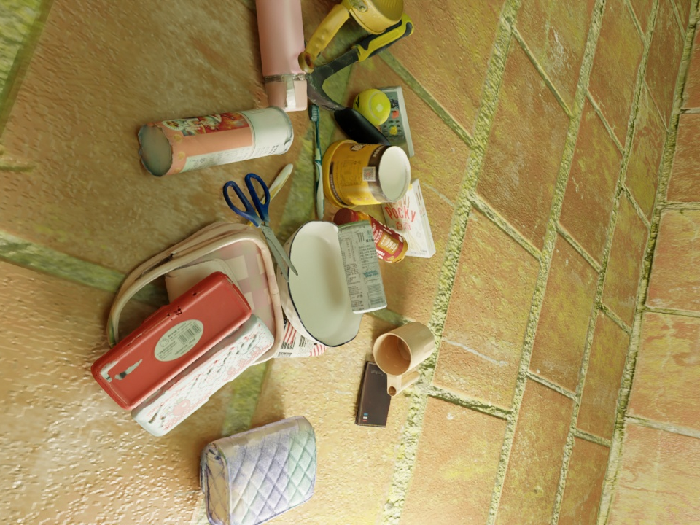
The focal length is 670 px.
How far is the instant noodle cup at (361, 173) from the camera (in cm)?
112.9
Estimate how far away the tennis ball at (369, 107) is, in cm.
116.1
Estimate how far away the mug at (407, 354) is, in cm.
129.6
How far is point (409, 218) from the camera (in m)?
1.243
